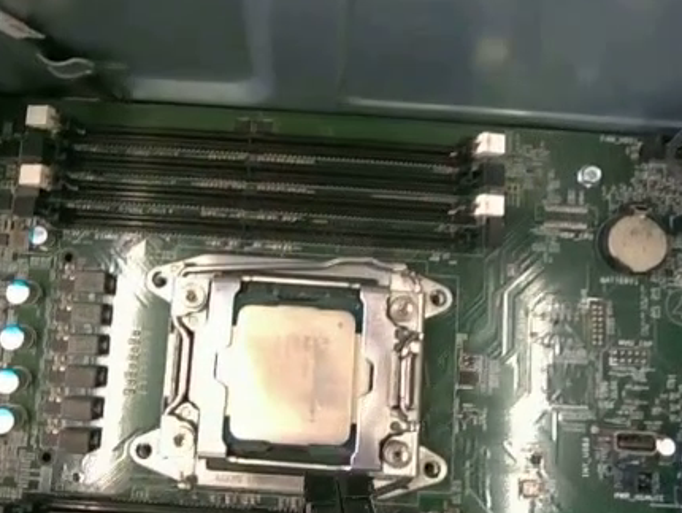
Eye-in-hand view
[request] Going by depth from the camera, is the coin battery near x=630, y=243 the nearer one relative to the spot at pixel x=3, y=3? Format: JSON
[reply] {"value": false}
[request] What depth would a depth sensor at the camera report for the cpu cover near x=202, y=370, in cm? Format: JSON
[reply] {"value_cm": 20.0}
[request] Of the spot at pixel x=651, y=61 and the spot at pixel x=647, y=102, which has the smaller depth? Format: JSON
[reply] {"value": "spot at pixel x=651, y=61"}
